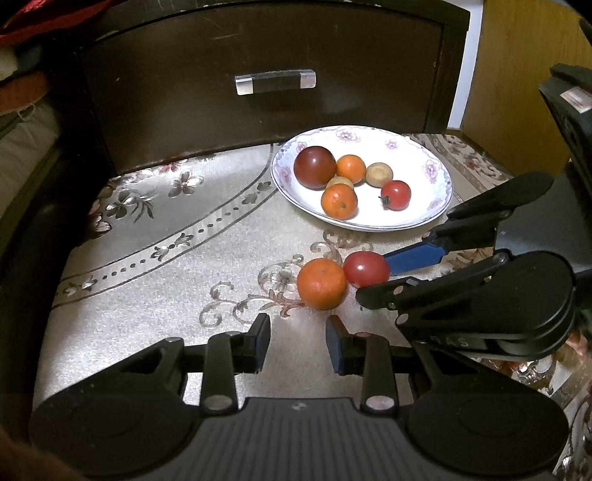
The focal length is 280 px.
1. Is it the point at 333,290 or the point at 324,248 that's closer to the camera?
the point at 333,290
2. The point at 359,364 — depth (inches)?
about 4.1 inches
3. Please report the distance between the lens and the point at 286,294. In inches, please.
about 7.9 inches
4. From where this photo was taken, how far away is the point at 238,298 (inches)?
about 7.8 inches
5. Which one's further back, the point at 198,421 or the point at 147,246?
the point at 147,246
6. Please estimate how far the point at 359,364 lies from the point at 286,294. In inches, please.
about 4.0 inches
